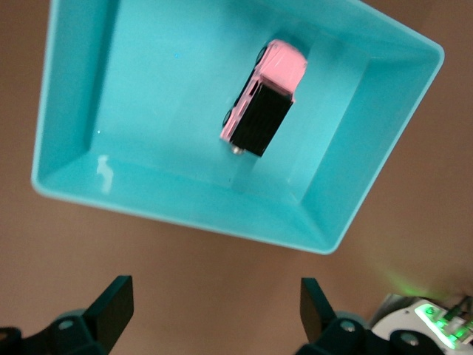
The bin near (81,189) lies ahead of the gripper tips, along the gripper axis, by 114 millimetres.
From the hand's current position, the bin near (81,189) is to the left.
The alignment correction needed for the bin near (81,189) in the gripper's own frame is 138 millimetres to the left and 36 millimetres up.
